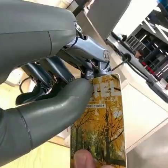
**Could you estimate how far the spot at pixel (118, 62) is from the camera?**
roughly 37.0cm

**Give me the depth of the spot at pixel (124, 80).**
roughly 31.7cm

**If I drew a straight line from the spot at pixel (120, 65) to the spot at pixel (124, 80), how long would it be?**
roughly 5.4cm

**Estimate how far from the lens the spot at pixel (120, 65) is.**
roughly 35.5cm

**Find the depth of the spot at pixel (137, 80).**
roughly 31.0cm

**What's the distance to the spot at pixel (128, 65) from the camera position?**
roughly 35.2cm

